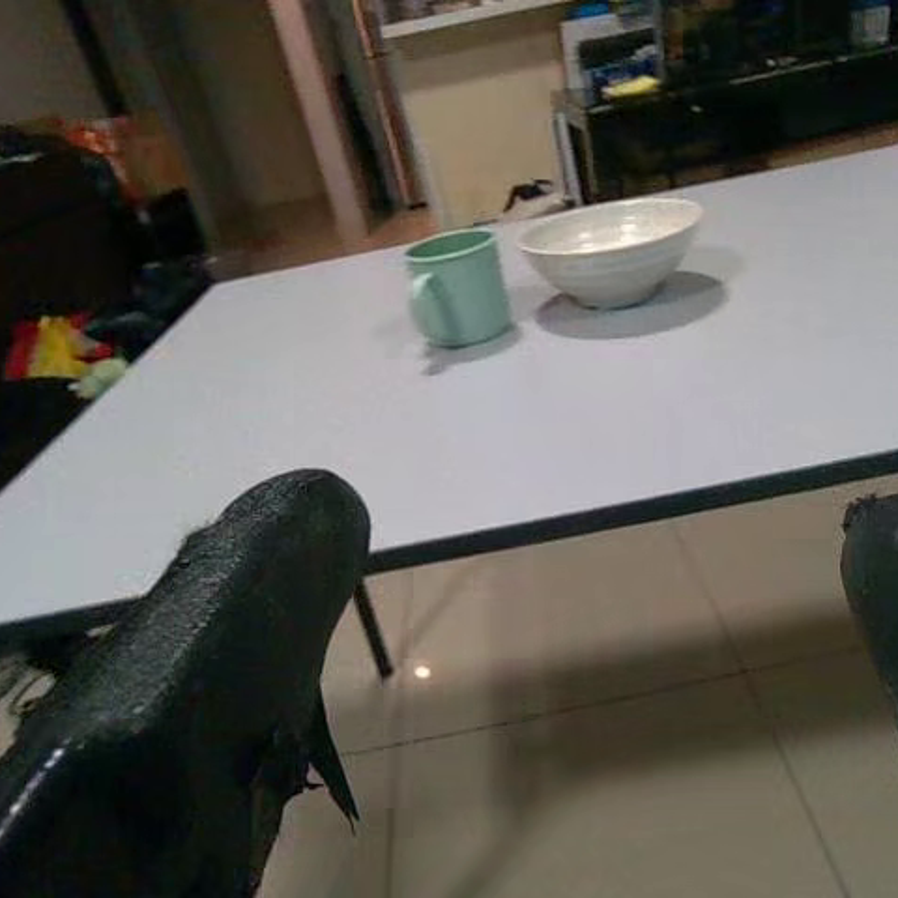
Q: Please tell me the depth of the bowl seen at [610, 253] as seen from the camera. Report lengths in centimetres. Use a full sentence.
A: The bowl seen at [610, 253] appears at a camera distance of 55.4 cm.
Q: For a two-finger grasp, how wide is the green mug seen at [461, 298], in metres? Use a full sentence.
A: The green mug seen at [461, 298] is approximately 0.073 m in width.
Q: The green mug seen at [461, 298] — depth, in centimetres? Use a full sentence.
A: Along the camera's viewing axis, the green mug seen at [461, 298] is 57.9 cm out.
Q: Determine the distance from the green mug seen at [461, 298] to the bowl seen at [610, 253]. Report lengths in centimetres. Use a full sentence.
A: The Euclidean distance from the green mug seen at [461, 298] to the bowl seen at [610, 253] measures 11.7 cm.
